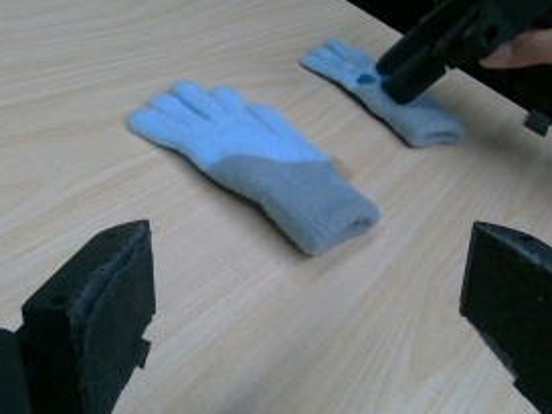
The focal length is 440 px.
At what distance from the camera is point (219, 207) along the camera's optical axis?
0.209 m

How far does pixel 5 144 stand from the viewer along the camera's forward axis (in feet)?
0.635

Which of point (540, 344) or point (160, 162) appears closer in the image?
point (540, 344)

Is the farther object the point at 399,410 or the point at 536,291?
the point at 399,410

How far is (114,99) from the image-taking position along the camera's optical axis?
0.788 ft

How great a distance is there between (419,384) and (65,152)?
0.185 meters

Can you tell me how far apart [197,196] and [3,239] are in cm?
8.2

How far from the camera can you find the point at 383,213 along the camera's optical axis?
0.245m

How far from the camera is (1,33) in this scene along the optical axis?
25.0 centimetres

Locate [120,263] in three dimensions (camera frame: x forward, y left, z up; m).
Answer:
(0.079, 0.028, -0.010)

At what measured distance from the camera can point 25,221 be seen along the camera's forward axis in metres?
0.170

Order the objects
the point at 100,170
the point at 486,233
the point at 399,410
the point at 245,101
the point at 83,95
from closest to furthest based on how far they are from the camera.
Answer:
the point at 486,233 → the point at 399,410 → the point at 100,170 → the point at 83,95 → the point at 245,101

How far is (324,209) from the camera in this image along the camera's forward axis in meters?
0.200

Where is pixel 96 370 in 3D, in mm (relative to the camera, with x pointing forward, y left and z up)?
(68, 29, -26)

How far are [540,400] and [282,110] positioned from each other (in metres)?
0.236

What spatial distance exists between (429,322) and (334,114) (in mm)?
162

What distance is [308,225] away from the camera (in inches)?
7.53

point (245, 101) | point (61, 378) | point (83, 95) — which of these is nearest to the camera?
point (61, 378)

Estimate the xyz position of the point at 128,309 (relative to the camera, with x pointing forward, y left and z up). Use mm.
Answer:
(83, 28, -20)

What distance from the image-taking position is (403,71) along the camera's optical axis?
1.012 ft

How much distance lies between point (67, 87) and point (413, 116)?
221 mm

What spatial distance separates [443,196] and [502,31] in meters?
0.103

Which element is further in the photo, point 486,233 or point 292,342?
point 292,342
